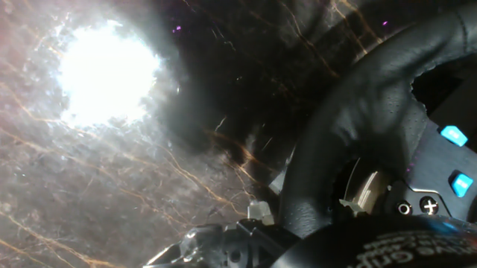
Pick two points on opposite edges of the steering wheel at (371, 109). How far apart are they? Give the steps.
Physical size ≈ 5.7 cm
Opposite edges: (334, 87), (419, 139)
Size in pixels = √((419 − 334)² + (139 − 87)²) = 100 px
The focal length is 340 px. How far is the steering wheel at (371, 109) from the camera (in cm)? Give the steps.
Depth = focal length × physical size ÷ size in pixels = 340 × 5.7 ÷ 100 = 19.4 cm
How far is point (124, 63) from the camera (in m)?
0.244
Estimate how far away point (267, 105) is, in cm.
28.3
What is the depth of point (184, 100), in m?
0.263
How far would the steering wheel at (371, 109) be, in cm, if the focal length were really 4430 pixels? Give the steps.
Depth = focal length × physical size ÷ size in pixels = 4430 × 5.7 ÷ 100 = 252.5 cm
